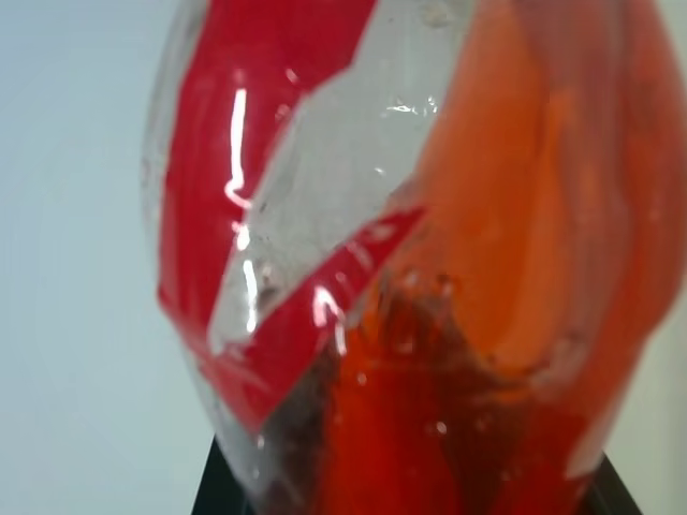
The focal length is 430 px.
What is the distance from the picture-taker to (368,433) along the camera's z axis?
0.054 m

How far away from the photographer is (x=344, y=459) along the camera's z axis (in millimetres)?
53

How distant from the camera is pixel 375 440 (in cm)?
5.4

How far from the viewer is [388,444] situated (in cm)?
5.4

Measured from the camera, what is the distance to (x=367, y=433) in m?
0.054

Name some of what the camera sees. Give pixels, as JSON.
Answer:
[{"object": "red drink", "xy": [473, 353]}]

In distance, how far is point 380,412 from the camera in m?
0.055

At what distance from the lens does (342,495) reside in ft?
0.173
